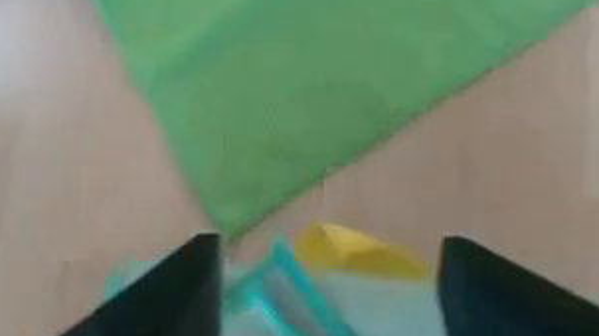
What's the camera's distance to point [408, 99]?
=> In this image, the depth of point [408, 99] is roughly 0.297 meters.
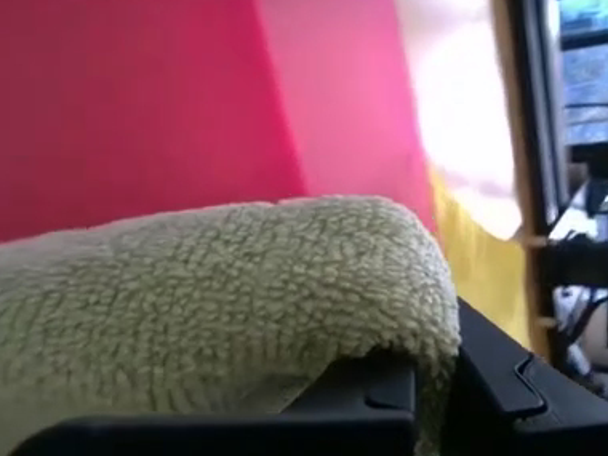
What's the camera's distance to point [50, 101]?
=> In this image, the depth of point [50, 101] is roughly 0.179 meters.
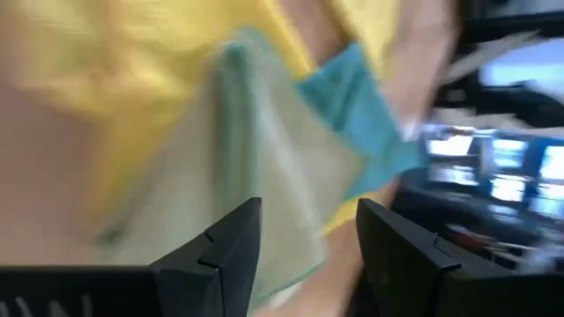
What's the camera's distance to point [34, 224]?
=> In this image, the depth of point [34, 224] is roughly 0.140 meters.
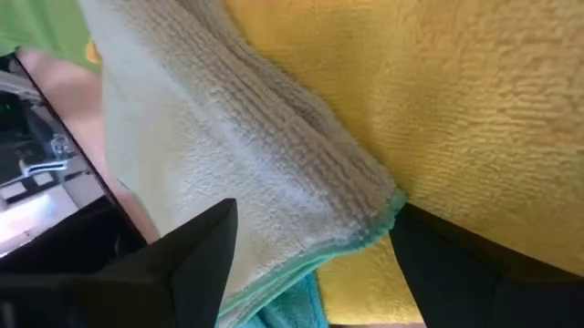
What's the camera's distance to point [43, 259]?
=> In this image, the depth of point [43, 259] is roughly 0.369 meters.
